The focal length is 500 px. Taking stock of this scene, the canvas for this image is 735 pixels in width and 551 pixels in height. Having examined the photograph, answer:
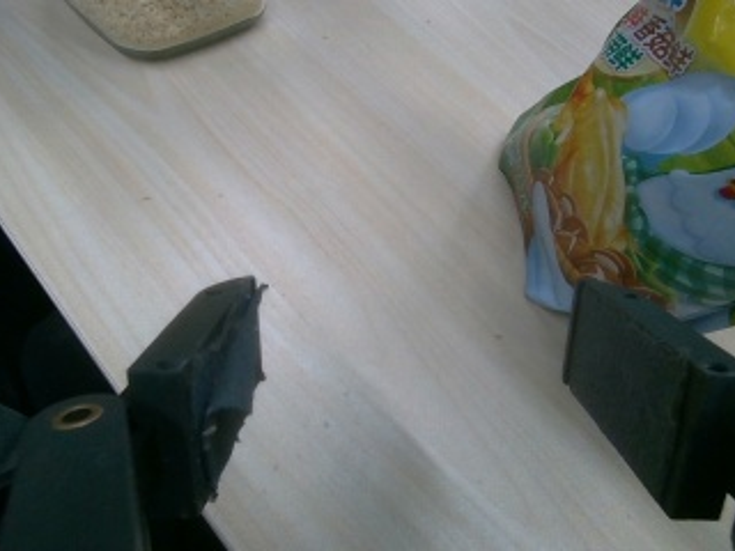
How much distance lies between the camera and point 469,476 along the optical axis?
0.459 feet

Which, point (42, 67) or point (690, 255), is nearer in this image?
point (690, 255)

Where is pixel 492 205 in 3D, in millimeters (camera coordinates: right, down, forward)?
(48, -27, 193)

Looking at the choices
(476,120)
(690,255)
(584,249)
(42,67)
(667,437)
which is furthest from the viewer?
(476,120)

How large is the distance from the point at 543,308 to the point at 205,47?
16.9 centimetres

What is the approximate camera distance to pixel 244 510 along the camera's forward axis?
123mm

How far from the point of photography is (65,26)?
0.634 ft

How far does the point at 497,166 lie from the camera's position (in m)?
0.205

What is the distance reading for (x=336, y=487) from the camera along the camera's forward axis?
0.428 feet

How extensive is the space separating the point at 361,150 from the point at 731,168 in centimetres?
12.0

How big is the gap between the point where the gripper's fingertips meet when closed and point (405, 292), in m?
0.053

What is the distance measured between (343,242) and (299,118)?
5.9 centimetres

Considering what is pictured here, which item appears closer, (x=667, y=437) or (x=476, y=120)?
(x=667, y=437)

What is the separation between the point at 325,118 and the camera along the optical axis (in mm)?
198

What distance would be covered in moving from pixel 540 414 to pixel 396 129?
12.1 cm

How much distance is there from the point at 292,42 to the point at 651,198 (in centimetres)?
16.1

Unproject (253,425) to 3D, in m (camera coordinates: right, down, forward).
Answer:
(-0.030, 0.040, 0.134)

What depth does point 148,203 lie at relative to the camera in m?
0.161

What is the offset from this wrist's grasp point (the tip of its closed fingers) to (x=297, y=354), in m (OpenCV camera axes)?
(-0.029, 0.017, 0.034)

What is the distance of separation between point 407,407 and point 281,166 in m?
0.096

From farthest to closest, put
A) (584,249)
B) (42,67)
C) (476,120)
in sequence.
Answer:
(476,120)
(42,67)
(584,249)

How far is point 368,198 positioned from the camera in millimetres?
182

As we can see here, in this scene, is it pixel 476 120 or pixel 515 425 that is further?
pixel 476 120

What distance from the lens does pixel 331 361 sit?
0.148 metres

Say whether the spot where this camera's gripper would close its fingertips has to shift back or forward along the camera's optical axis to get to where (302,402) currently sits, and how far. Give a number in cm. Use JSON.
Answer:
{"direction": "forward", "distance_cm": 2.7}

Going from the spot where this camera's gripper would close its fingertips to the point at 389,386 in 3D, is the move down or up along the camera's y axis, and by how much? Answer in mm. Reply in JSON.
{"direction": "down", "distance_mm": 26}

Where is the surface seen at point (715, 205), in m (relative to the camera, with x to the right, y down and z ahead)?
(0.079, -0.016, 0.113)
